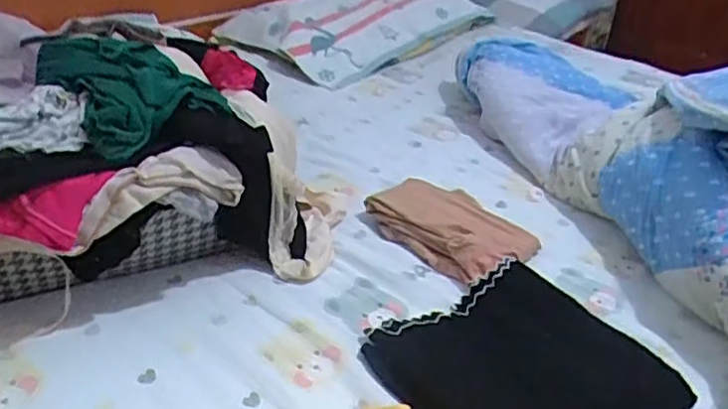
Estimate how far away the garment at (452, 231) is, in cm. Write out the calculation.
Endpoints: (364, 201), (540, 247)
Real size: about 27.6 cm
Size in pixels = sqrt((540 - 364)^2 + (247 - 201)^2) = 182 px
Focal length: about 650 px
Distance from the camera = focal length * real size / size in pixels = 650 * 27.6 / 182 = 98.6 cm
